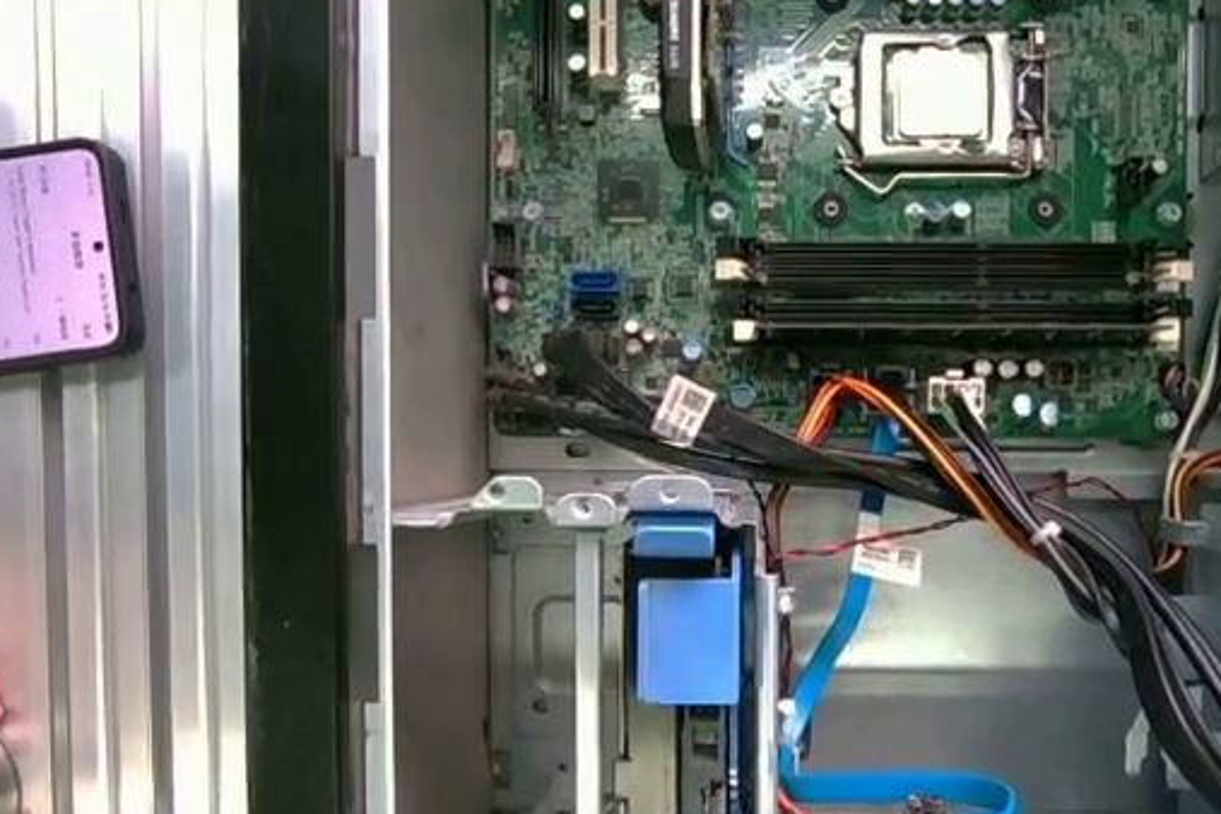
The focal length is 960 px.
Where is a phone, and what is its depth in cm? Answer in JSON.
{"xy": [39, 258], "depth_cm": 34.4}
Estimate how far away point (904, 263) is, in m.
0.327
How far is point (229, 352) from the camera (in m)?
0.356
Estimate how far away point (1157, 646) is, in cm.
25.0
